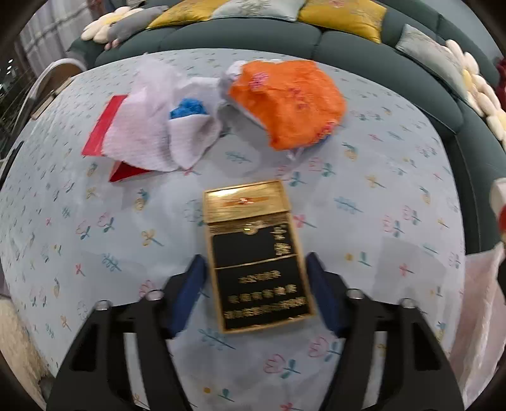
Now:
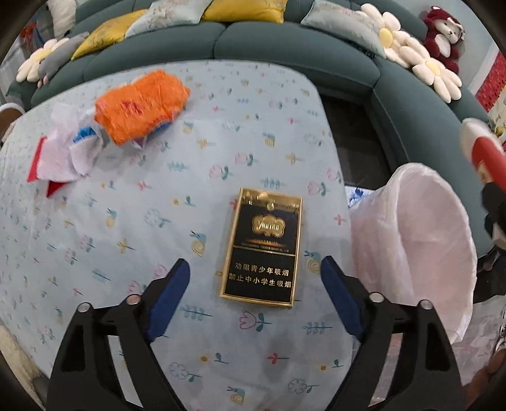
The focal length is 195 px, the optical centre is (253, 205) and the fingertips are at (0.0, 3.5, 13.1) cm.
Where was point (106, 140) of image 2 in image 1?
[227, 127]
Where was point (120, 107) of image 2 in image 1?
[288, 93]
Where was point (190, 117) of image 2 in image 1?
[347, 138]
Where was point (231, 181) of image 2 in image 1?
[403, 241]
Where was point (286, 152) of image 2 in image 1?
[439, 215]
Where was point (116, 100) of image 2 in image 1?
[278, 79]
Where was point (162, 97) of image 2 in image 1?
[316, 98]
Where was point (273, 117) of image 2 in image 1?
[423, 166]
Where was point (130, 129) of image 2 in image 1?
[299, 130]
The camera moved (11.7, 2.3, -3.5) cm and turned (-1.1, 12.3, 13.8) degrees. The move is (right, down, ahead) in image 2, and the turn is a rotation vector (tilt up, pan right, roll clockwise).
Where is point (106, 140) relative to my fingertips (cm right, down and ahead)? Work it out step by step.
Same point in image 1: (227, 127)
Lens distortion: too large to triangulate
Estimated depth ≈ 19.7 cm
Right of the camera ≈ -19.9 cm
Down from the camera ≈ -8.8 cm
From the fingertips = (right, down, depth) - fingertips = (-19.9, -8.8, 19.7) - (0.0, 3.5, 13.1) = (-19.9, -12.3, 6.6) cm
If I closed now, would that point be between the fingertips? no
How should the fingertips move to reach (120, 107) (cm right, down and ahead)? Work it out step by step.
Same point in image 1: (288, 93)
Lens distortion: too large to triangulate
Estimated depth ≈ 15.2 cm
Right of the camera ≈ -14.2 cm
Down from the camera ≈ -10.4 cm
From the fingertips = (right, down, depth) - fingertips = (-14.2, -10.4, 15.2) - (0.0, 3.5, 13.1) = (-14.2, -13.9, 2.1) cm
If I closed now, would that point be between the fingertips? no
